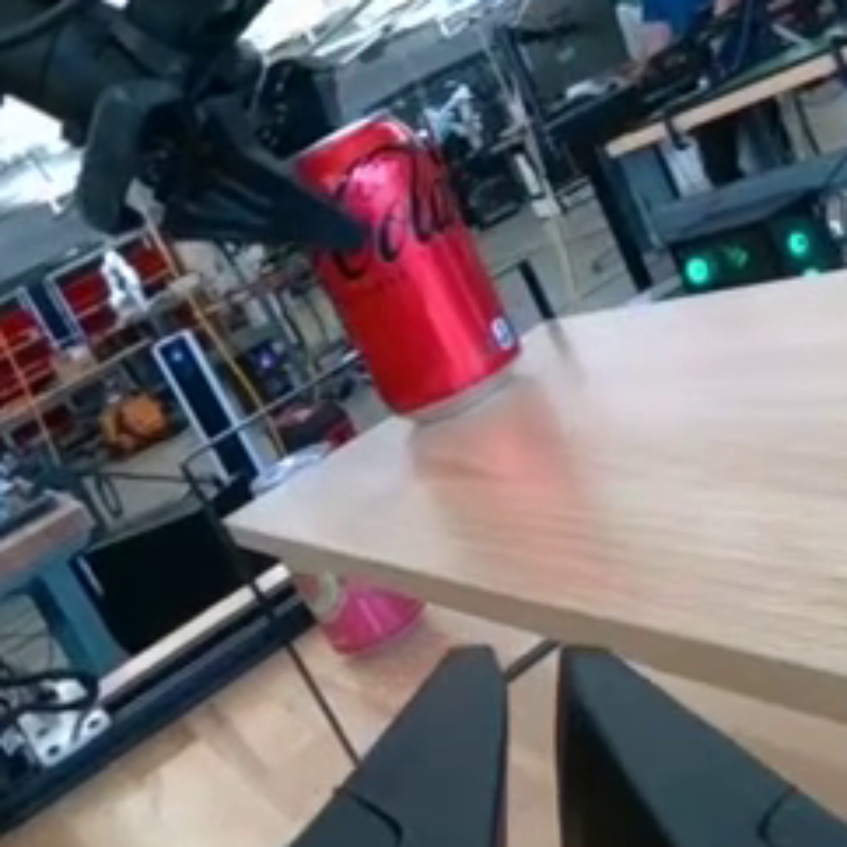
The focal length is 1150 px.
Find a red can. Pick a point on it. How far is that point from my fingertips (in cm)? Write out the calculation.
Where the fingertips would meet: at (537, 697), depth ≈ 10.9 cm
Red can: at (421, 274), depth ≈ 47.3 cm
Ahead = object depth − fingertip depth = 47.3 − 10.9 = 36.4 cm
Right of the fingertips ≈ -1.2 cm
Down from the fingertips ≈ -11.3 cm
Distance = √(ahead² + right² + down²) = √(36.4² + (-1.2)² + (-11.3)²) = 38.1 cm
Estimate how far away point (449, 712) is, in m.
0.087
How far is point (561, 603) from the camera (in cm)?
25.3
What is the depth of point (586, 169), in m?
3.857
